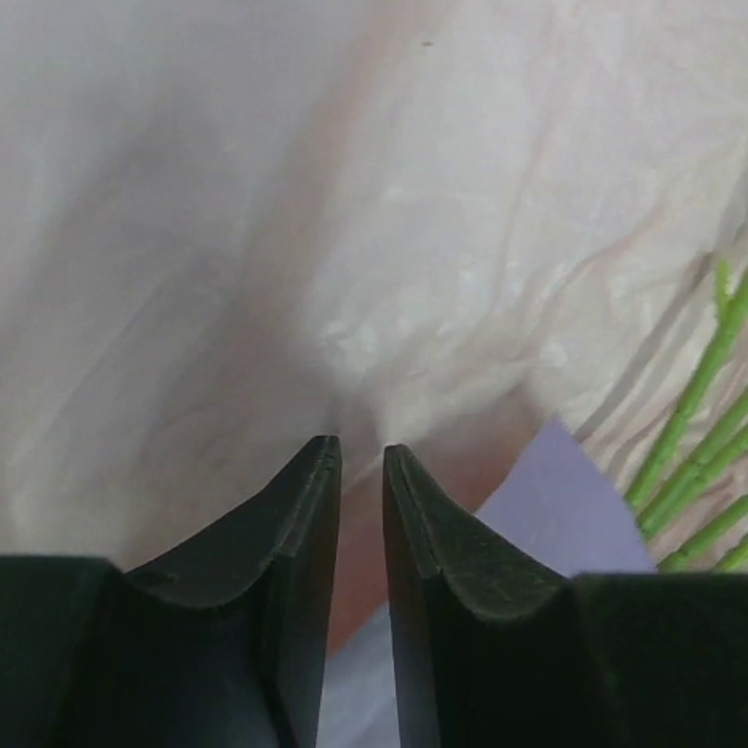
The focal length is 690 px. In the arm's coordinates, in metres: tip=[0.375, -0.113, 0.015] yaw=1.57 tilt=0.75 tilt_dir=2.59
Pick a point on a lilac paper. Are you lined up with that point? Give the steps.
Lilac paper: pixel (556, 508)
Spot straight below the gripper: (345, 455)
Error right in the image ≈ 0.055 m
Error up in the image ≈ -0.020 m
Image right, in the arm's axes = (cos(yaw), sin(yaw)) = (cos(1.57), sin(1.57)) = (0.001, 1.000)
Image up, in the arm's axes = (-sin(yaw), cos(yaw)) = (-1.000, 0.001)
Move = error right · image right + error up · image up = 0.055 · (0.001, 1.000) + (-0.020) · (-1.000, 0.001) = (0.020, 0.055) m
Goal = tip + move = (0.375, -0.113) + (0.020, 0.055) = (0.395, -0.058) m
Length of the move = √(0.020² + 0.055²) = 0.059 m
Lined up (within 0.02 m)? 0.059 ≥ 0.02, so no
